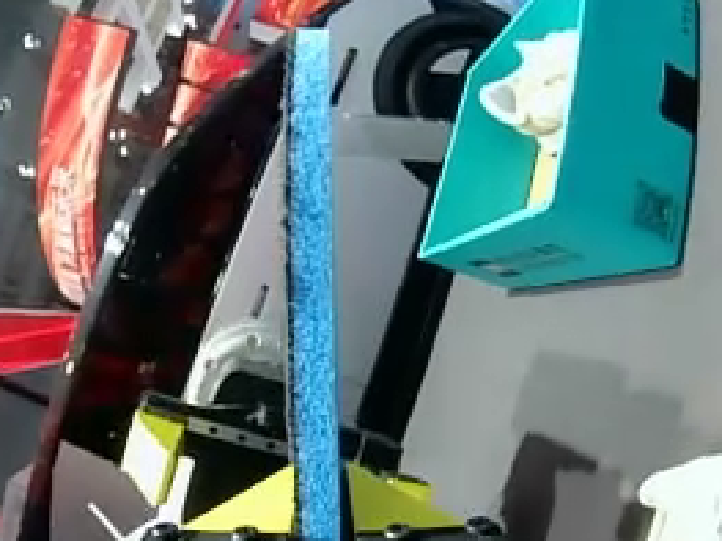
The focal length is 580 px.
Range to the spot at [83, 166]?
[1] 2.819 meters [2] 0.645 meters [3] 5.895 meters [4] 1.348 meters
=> 3
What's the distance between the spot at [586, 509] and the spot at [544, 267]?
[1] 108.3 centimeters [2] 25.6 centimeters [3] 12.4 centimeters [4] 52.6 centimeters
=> 2
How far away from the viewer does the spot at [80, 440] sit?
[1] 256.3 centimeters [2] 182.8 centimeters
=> 1
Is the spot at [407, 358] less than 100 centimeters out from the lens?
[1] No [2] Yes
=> 1
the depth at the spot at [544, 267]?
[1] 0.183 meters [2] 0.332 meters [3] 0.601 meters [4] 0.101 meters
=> 3
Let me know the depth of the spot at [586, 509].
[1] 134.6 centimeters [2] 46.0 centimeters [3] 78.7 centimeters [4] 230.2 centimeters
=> 2
